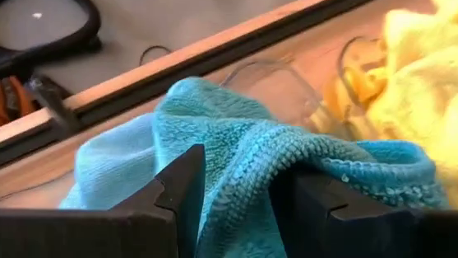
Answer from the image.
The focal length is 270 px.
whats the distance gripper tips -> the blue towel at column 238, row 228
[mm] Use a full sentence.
From the end effector fingertips to the blue towel at column 238, row 228 it is 28 millimetres.
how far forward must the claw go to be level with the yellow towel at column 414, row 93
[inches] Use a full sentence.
Only counting the approach direction, the yellow towel at column 414, row 93 is forward of the fingertip plane by 3.9 inches.
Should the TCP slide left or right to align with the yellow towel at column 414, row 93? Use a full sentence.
To line up with the yellow towel at column 414, row 93, the gripper must shift right.
